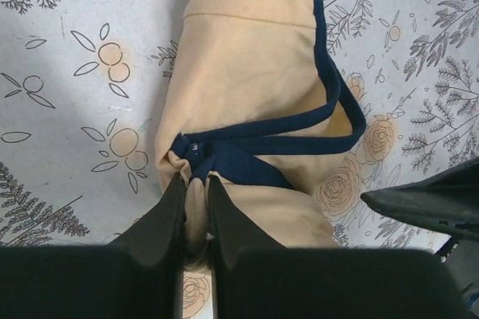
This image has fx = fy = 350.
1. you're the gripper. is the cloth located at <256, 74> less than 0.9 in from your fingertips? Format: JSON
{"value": false}
